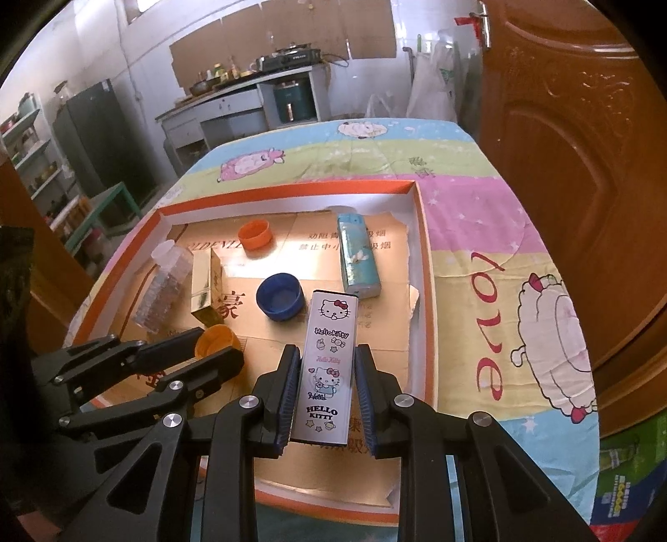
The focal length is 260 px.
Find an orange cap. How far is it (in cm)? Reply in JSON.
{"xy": [255, 234], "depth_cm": 22.7}
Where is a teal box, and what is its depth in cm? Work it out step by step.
Location: (357, 260)
Opposite edges: (340, 258), (372, 252)
Span in the image = √((372 − 340)² + (258 − 252)²) = 33 px
True span ≈ 2.2 cm
Distance = focal length × true span ÷ span in the image = 260 × 2.2 ÷ 33 = 17.3 cm
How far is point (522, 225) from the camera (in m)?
0.193
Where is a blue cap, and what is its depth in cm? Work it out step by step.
Location: (281, 299)
Opposite edges: (259, 307), (300, 287)
Span in the image = √((300 − 259)² + (307 − 287)²) = 46 px
True span ≈ 3.0 cm
Distance = focal length × true span ÷ span in the image = 260 × 3.0 ÷ 46 = 17.0 cm
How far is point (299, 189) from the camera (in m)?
0.220
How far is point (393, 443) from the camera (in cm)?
6.5
